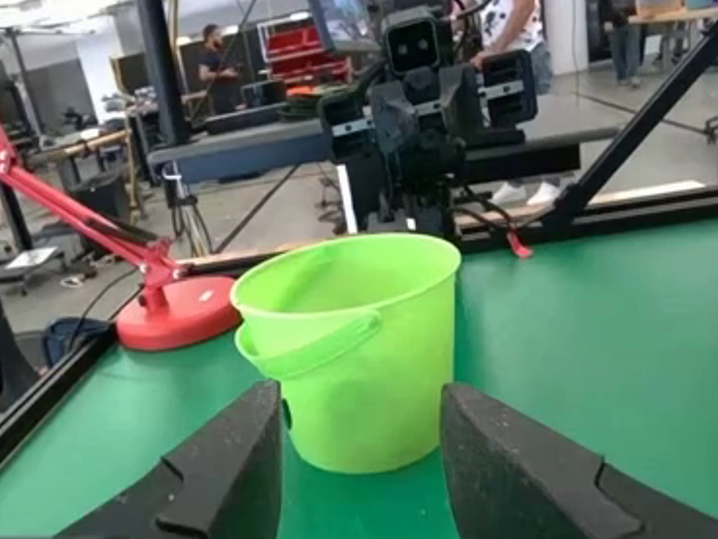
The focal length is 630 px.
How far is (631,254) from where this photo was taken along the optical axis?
2.175 feet

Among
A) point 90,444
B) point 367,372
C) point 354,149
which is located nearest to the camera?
point 367,372

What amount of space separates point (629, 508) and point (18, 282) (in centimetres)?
513.7

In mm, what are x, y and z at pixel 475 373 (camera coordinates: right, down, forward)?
(87, 80, 486)

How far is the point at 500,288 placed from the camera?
635 millimetres

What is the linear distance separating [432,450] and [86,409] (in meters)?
0.310

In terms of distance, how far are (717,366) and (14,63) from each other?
550.6cm

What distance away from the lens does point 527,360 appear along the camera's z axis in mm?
492

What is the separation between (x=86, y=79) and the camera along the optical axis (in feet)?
16.404

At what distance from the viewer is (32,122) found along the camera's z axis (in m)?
4.794

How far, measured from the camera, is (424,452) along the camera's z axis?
402mm

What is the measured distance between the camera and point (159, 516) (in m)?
0.059

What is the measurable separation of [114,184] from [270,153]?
3.763 metres

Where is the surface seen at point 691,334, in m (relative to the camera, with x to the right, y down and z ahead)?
(0.246, 0.049, 0.489)

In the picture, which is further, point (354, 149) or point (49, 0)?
point (49, 0)

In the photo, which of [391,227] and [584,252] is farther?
[391,227]

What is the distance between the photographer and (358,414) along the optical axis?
0.371 metres

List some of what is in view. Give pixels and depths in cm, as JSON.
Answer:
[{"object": "green cup", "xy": [348, 350], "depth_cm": 34.6}]
